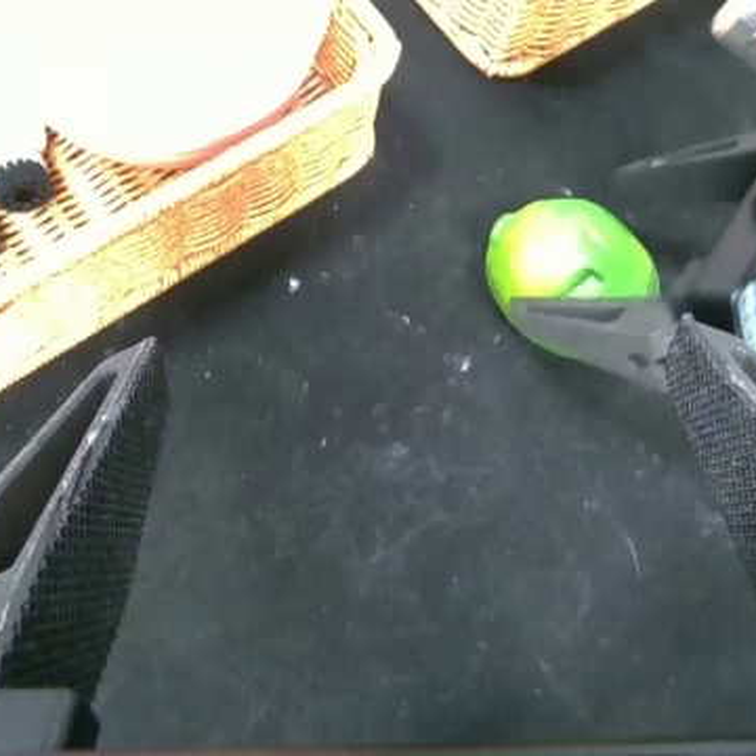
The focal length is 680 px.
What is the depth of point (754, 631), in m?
0.303
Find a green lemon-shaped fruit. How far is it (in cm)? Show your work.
Pixel: (565, 250)
Edge pixels: (485, 265), (639, 242)
Apparent size = √((639 - 485)² + (265 - 242)²) = 156 px
Real size ≈ 6.7 cm
Depth = focal length × real size / apparent size = 680 × 6.7 / 156 = 29.2 cm
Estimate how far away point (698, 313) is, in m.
0.226
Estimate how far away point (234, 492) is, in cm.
29.4
